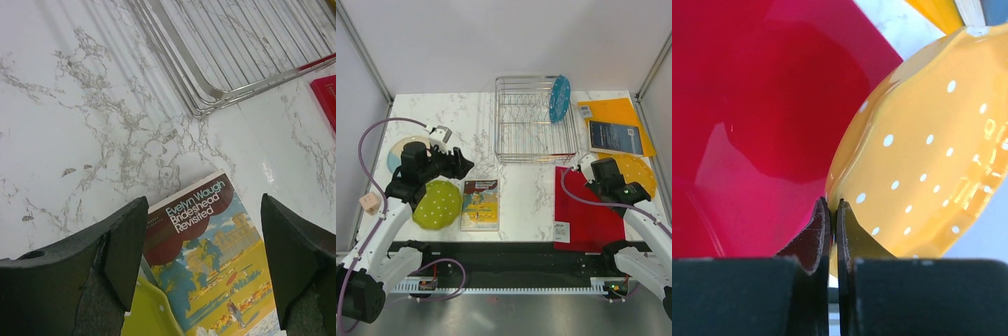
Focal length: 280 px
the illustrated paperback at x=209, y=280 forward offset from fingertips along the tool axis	16 millimeters
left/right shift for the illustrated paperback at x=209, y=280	5 millimeters right
